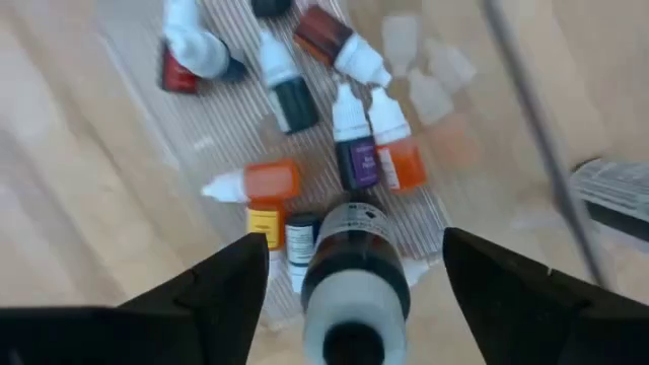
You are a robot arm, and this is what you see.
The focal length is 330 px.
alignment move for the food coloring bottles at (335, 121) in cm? left: 0.7, then up: 3.0
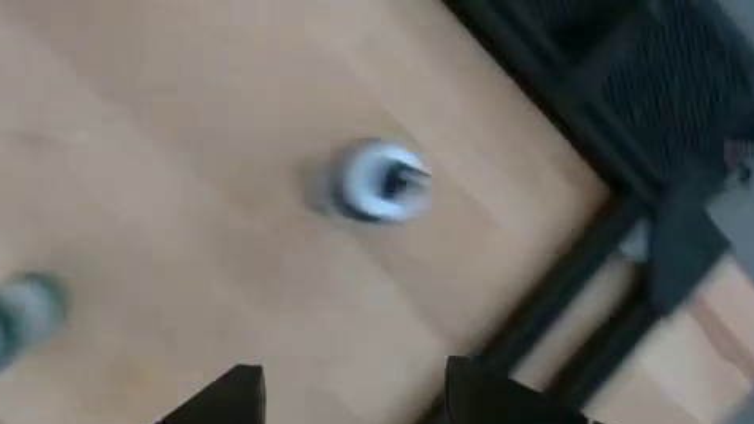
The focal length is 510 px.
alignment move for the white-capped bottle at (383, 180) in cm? right: 1.7, then up: 2.6
